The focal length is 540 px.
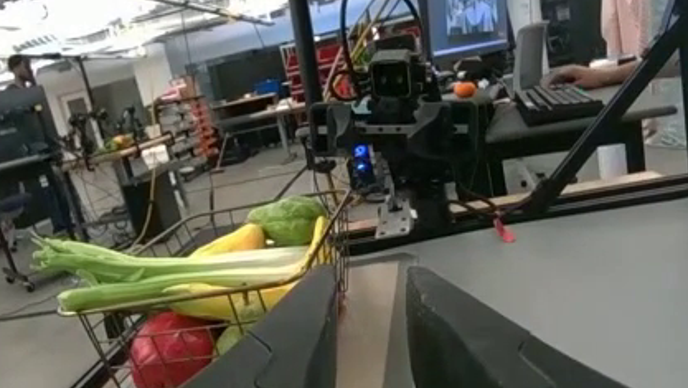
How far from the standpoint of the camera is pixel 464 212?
2.333 ft

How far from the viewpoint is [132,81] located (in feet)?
15.648

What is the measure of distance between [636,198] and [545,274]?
0.198 meters

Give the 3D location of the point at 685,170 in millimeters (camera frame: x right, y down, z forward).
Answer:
(419, -28, 668)

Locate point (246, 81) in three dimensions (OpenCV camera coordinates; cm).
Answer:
(-89.4, -102.5, 485.3)

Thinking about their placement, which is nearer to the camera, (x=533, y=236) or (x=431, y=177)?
(x=533, y=236)

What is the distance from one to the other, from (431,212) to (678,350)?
0.378 metres

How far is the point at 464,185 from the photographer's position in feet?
2.474

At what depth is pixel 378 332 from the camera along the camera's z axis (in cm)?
48.1

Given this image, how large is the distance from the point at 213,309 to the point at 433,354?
0.391 m

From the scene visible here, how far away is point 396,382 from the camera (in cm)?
40.6

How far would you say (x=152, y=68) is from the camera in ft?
15.904

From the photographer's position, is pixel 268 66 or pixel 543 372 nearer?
pixel 543 372

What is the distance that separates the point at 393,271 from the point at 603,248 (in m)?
0.209

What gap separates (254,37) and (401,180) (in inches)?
178.76

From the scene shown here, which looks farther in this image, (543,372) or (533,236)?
(533,236)

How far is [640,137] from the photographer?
0.757 meters

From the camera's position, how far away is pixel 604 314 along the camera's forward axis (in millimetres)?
432

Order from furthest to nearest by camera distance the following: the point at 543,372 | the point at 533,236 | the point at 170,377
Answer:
the point at 533,236, the point at 170,377, the point at 543,372

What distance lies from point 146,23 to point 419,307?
535.1cm

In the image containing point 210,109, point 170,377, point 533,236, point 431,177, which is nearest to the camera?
point 170,377

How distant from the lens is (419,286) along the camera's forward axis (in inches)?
3.76

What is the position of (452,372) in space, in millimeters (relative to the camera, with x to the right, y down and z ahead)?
(15, 25, 75)
